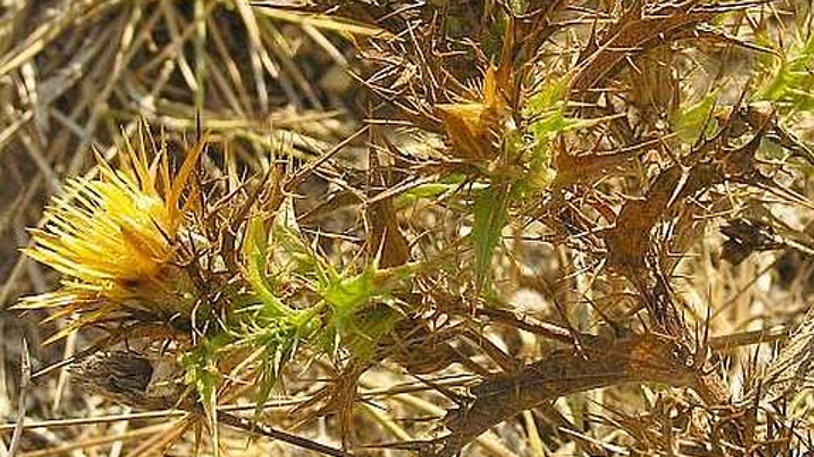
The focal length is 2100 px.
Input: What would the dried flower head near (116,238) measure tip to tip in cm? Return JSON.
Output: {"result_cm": 3.4}
